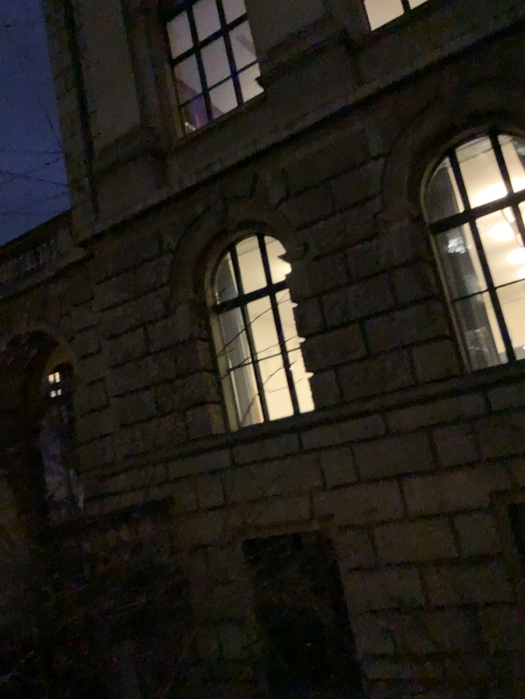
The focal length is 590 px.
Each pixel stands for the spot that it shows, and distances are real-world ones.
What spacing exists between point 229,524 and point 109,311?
0.64 meters

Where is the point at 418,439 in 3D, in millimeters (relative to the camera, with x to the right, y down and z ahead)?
(250, 155, 930)

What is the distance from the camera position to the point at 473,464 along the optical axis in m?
0.90

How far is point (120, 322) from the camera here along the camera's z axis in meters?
1.35

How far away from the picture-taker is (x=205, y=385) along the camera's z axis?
1.21 metres

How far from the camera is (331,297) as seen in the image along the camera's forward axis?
3.51 feet

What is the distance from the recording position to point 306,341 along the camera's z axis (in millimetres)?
1145

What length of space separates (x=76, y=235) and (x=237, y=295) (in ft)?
1.36

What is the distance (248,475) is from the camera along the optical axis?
1661 mm

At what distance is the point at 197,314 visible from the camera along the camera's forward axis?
1.12 m

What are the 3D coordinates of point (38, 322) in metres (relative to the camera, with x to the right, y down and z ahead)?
(-0.54, -0.05, 1.42)

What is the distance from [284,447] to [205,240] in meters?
0.50

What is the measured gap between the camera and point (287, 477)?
144 cm

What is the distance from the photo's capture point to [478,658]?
1.68 metres

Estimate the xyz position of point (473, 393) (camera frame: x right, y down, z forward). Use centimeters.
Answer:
(26, 6, 73)

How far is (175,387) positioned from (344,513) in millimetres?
493

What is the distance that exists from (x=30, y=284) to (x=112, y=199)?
28cm
